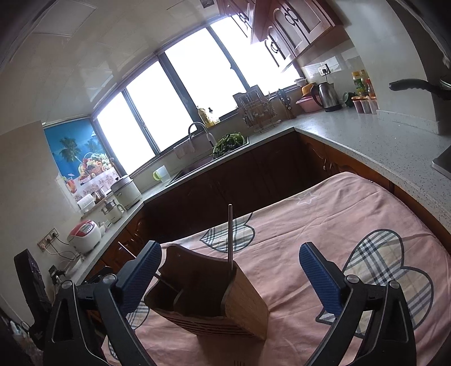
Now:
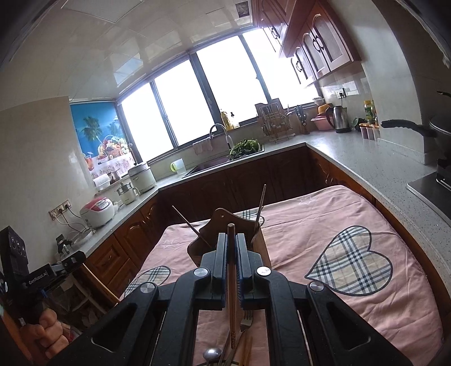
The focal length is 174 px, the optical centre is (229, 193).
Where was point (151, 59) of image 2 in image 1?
[120, 67]
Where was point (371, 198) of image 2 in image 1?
[388, 184]
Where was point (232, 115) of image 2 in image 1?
[211, 110]
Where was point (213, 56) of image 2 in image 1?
[183, 53]
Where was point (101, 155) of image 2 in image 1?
[82, 175]
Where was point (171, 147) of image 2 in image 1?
[153, 155]
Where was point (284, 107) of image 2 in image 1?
[264, 94]
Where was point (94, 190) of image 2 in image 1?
[79, 213]
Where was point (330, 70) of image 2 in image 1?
[309, 43]
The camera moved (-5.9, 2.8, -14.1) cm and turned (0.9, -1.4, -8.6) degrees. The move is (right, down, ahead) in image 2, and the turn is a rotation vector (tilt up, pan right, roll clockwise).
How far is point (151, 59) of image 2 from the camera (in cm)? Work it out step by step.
Match in image 1: (120, 67)
Lens distortion: too large to triangulate
Depth by eye ≈ 146.0 cm
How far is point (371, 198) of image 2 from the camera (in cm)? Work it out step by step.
Match in image 1: (388, 184)
Lens distortion: too large to triangulate
Depth by eye ≈ 43.4 cm
